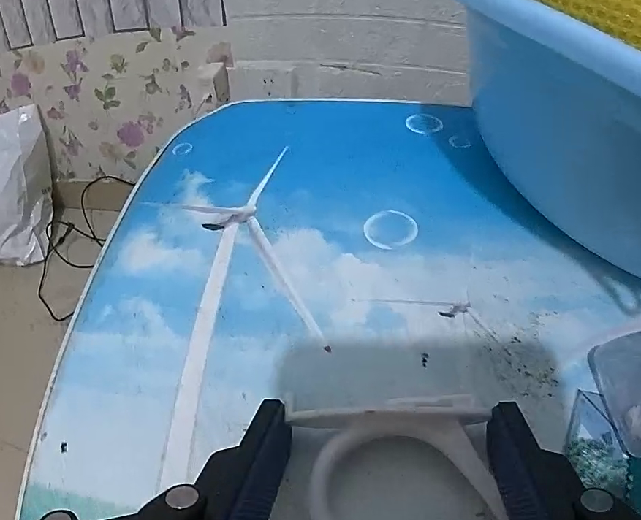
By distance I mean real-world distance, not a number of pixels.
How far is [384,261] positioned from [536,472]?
9.8 centimetres

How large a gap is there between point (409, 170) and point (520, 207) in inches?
2.04

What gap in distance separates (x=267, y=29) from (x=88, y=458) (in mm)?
635

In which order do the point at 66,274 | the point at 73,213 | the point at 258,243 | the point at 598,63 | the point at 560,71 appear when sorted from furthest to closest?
the point at 73,213 → the point at 66,274 → the point at 258,243 → the point at 560,71 → the point at 598,63

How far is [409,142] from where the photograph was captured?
212 millimetres

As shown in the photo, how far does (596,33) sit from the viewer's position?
0.260 ft

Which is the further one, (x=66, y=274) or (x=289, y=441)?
(x=66, y=274)

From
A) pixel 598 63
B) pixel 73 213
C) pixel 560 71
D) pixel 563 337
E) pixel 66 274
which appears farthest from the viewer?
pixel 73 213

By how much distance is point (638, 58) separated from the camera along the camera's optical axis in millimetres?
73

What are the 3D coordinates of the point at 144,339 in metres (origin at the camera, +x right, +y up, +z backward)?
(-0.063, -0.027, -0.149)

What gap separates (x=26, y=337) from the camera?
803 mm

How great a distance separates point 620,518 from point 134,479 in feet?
0.420

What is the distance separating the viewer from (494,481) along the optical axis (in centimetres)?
10.5

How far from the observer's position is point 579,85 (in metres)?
0.102

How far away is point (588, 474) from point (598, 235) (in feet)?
0.276

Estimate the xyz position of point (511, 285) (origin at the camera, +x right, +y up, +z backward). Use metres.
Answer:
(0.069, -0.009, -0.152)

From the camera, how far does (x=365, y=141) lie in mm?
214

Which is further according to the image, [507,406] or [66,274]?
[66,274]

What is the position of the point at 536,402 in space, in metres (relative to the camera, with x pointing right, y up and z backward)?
(0.066, -0.044, -0.122)

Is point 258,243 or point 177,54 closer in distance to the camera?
point 258,243

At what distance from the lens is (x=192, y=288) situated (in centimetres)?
16.2

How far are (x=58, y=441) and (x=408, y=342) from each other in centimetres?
12.5

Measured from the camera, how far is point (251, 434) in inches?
3.89
